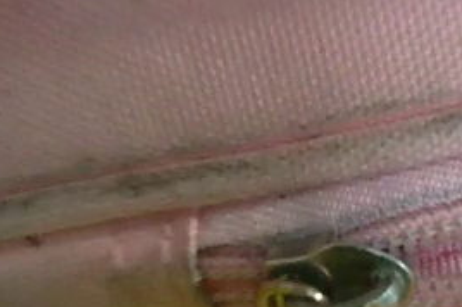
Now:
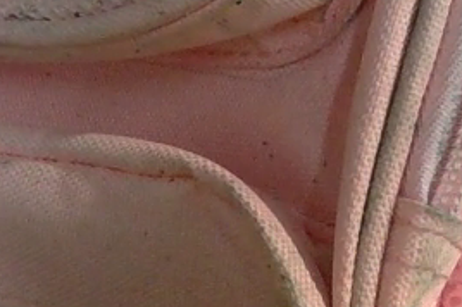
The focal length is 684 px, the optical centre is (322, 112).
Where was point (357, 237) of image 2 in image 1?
moved
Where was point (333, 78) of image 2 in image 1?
moved
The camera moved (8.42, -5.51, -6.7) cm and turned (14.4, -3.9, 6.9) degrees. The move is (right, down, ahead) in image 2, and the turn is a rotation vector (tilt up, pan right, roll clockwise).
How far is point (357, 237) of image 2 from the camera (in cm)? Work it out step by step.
Match in image 1: it moved, so can't triangulate
Depth by eye: about 8.8 cm
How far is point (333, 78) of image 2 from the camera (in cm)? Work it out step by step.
Match in image 1: it moved, so can't triangulate
Depth by eye: about 10.1 cm
